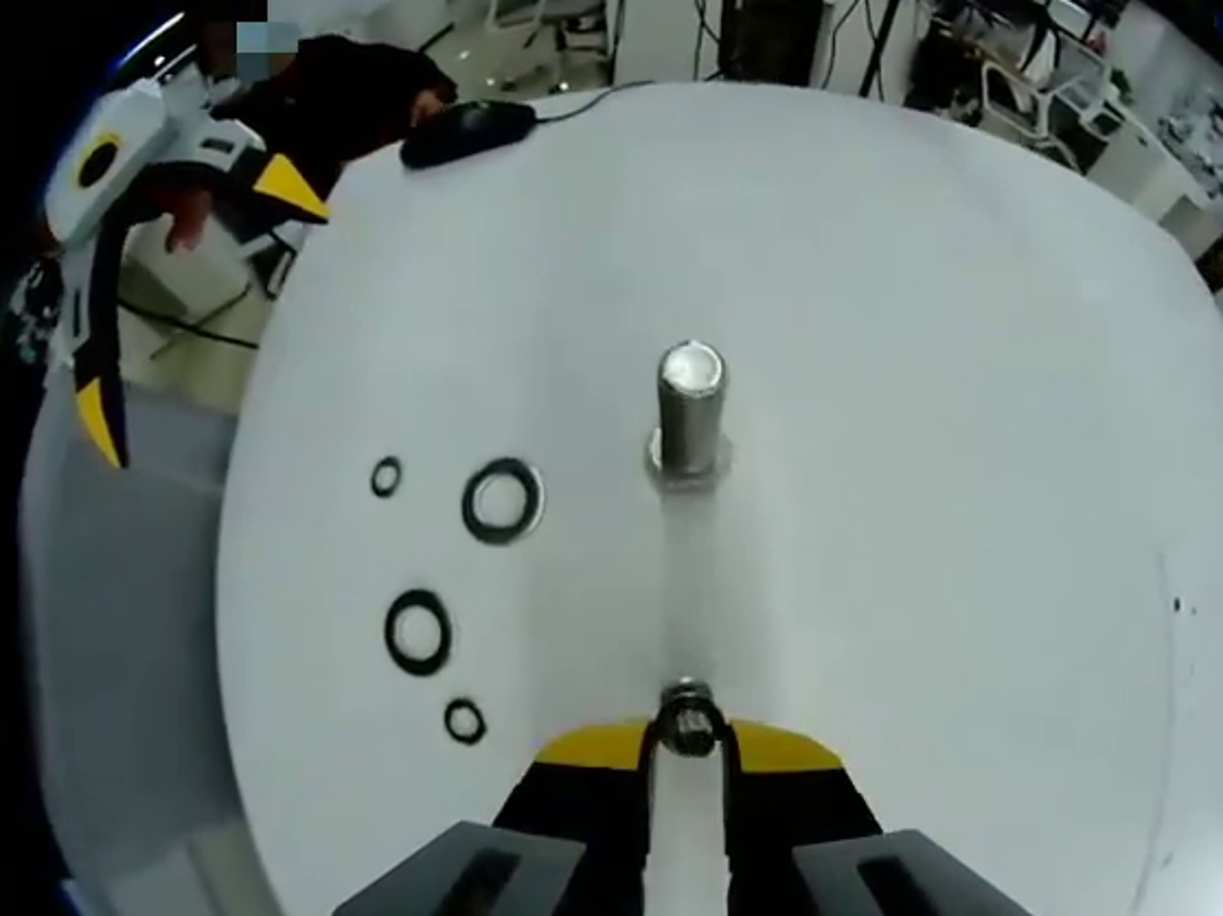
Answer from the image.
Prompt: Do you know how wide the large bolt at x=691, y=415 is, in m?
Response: 0.018m

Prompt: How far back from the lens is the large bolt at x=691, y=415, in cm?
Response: 12.4cm

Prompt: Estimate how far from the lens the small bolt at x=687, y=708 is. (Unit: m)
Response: 0.129m

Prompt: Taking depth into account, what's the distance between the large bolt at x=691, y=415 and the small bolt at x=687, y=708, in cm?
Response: 8.4cm

